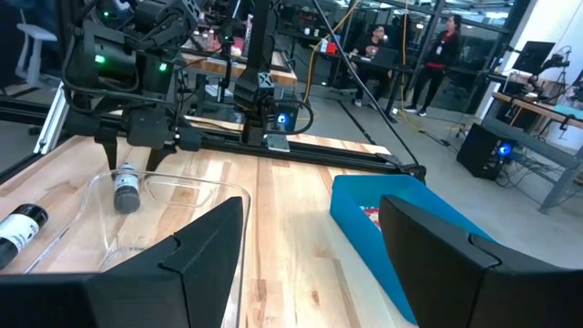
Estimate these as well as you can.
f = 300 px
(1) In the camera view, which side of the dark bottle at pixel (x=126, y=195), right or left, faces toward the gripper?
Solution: Right.
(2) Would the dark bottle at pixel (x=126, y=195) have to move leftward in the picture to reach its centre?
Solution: No.
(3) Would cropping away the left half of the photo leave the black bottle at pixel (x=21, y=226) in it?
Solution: No.
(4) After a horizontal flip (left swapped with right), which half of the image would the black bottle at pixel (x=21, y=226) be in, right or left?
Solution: Right.
